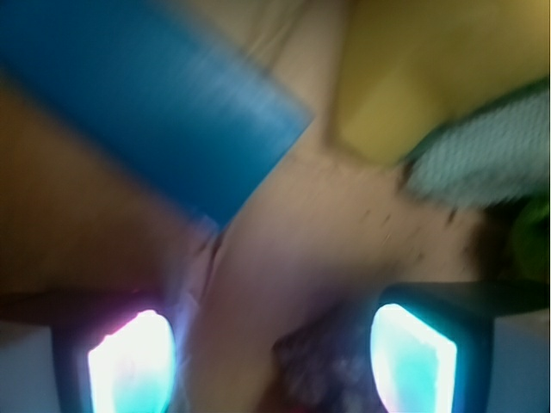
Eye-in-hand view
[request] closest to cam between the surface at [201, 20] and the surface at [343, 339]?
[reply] The surface at [201, 20]
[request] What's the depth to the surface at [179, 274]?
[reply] ~0.072 m
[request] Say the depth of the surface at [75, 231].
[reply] ~0.064 m
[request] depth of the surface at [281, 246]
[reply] ~0.079 m
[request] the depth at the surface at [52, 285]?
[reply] ~0.064 m
